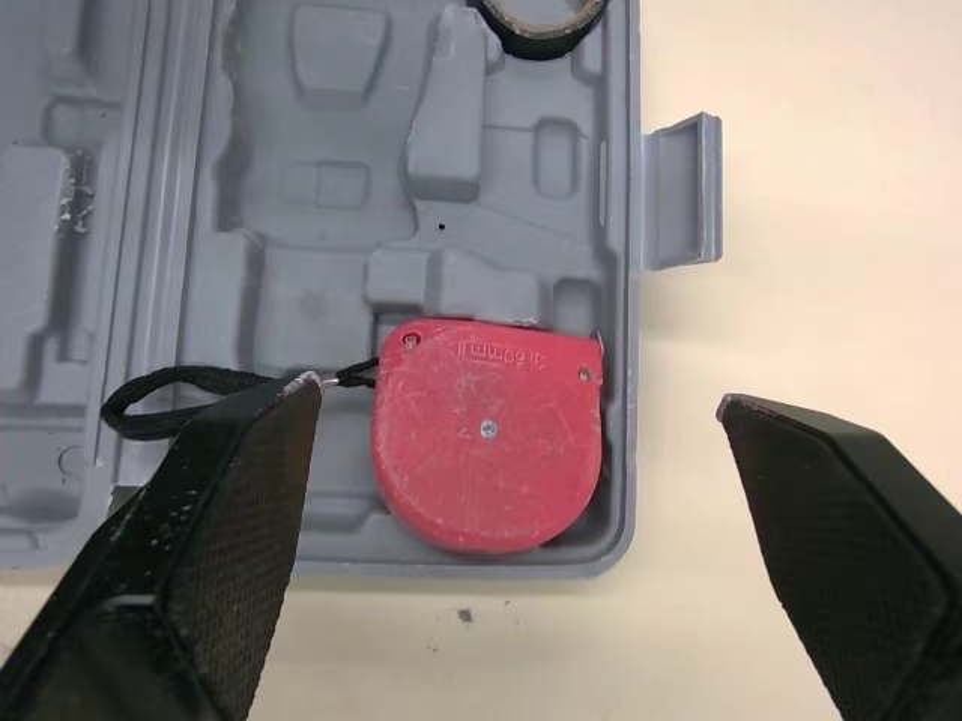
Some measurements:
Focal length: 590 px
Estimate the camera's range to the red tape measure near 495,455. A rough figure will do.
6 inches

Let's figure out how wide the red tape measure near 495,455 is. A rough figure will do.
2 inches

